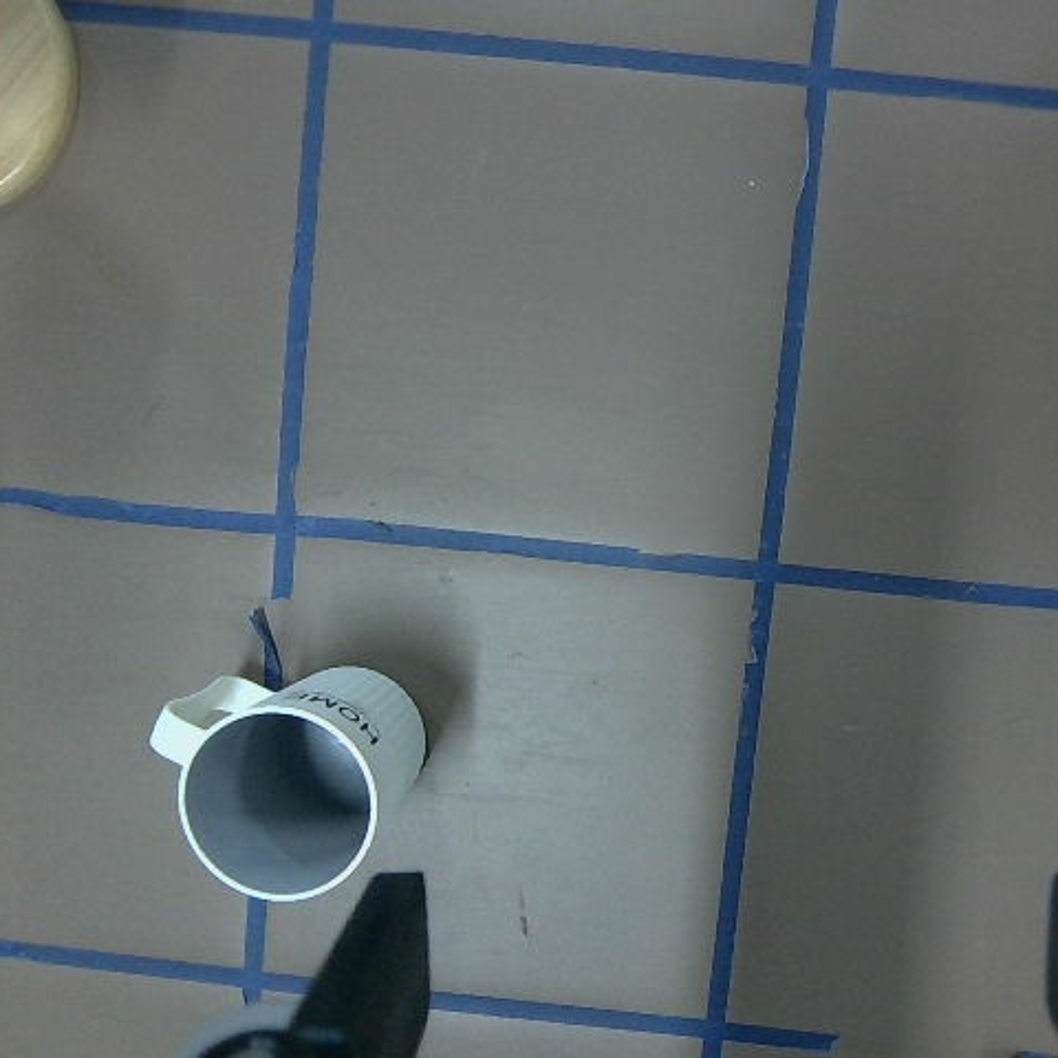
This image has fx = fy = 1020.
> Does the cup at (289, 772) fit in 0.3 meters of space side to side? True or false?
True
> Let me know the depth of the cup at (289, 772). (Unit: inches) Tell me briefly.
The cup at (289, 772) is at a depth of 20 inches.
